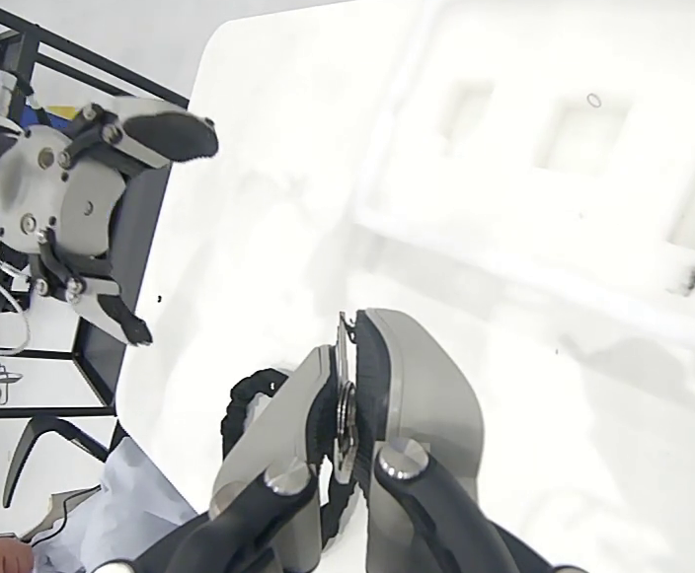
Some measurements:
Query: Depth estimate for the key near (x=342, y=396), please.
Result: Somewhere near 11.5 cm.
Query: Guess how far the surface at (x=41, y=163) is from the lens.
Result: Maybe 28.1 cm.
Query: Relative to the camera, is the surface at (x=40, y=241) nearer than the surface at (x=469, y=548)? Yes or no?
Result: no
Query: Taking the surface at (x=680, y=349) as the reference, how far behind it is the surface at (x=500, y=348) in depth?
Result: Just about 7.5 cm.
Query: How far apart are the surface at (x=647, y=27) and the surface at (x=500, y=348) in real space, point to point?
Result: About 22.6 cm apart.
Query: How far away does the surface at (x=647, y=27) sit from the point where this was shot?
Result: 29.4 cm, roughly.
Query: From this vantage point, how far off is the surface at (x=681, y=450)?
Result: The surface at (x=681, y=450) sits about 26.2 cm away.
